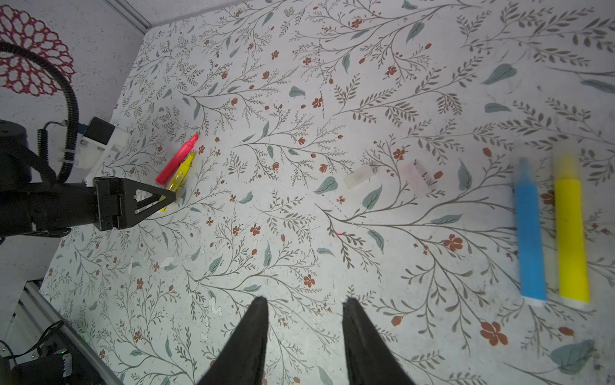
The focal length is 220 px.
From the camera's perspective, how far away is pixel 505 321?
0.19 metres

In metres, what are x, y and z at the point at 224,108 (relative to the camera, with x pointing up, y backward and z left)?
(0.140, -0.409, 0.154)

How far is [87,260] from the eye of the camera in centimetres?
46.6

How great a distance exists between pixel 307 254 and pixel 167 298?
0.26 metres

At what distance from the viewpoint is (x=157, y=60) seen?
561 millimetres

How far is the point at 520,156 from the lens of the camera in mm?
214

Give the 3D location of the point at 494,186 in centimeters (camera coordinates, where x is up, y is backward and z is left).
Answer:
(0.1, -21.6, -19.1)

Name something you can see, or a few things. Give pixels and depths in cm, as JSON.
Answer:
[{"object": "blue pen", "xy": [528, 233], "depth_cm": 19.0}]

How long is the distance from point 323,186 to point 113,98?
2.437 feet

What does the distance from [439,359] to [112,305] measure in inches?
20.71

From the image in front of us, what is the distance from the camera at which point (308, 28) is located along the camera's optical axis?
14.66 inches

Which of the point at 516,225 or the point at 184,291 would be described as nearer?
the point at 516,225

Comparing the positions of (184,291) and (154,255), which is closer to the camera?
(184,291)

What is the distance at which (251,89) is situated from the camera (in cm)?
39.2

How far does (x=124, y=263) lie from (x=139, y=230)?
2.54 inches

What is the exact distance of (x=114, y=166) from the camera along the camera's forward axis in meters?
0.52

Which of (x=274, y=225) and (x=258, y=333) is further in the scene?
(x=274, y=225)

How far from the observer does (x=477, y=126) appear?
235mm
